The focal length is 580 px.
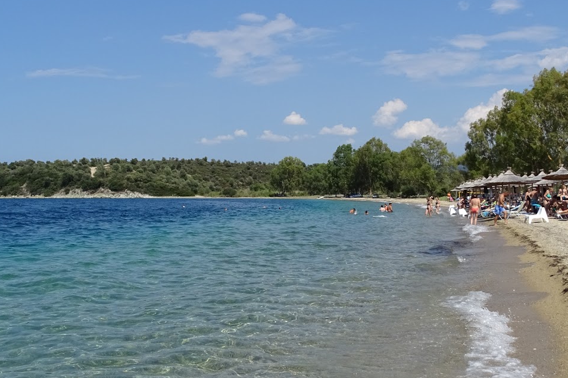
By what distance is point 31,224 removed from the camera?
126 ft

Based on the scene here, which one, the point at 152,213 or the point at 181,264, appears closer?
the point at 181,264

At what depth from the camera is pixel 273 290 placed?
11884 mm

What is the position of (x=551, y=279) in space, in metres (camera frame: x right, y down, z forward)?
(5.47, 1.87, 11.94)

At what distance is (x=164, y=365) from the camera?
22.7 ft

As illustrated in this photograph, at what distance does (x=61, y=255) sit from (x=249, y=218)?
27515 millimetres

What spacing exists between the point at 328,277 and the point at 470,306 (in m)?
4.22

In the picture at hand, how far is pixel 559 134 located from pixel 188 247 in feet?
140

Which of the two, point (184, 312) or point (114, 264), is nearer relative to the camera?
point (184, 312)

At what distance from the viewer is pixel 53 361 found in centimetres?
710

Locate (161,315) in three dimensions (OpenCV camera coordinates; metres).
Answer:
(-2.06, 2.13, 9.56)

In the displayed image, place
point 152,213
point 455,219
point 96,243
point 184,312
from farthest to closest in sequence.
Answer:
point 152,213 → point 455,219 → point 96,243 → point 184,312

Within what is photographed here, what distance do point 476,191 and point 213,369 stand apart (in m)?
69.6

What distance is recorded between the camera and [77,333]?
8451mm

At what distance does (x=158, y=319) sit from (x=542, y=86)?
51107mm

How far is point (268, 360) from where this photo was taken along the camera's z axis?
7125mm

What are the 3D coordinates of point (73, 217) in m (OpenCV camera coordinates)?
(-17.92, 2.46, 48.48)

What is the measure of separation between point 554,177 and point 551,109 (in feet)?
80.6

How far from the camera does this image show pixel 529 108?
53.7 meters

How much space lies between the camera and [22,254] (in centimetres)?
1983

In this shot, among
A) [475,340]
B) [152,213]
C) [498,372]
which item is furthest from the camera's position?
[152,213]

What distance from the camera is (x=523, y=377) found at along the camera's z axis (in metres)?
6.31

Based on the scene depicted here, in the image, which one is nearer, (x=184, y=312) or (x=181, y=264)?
(x=184, y=312)
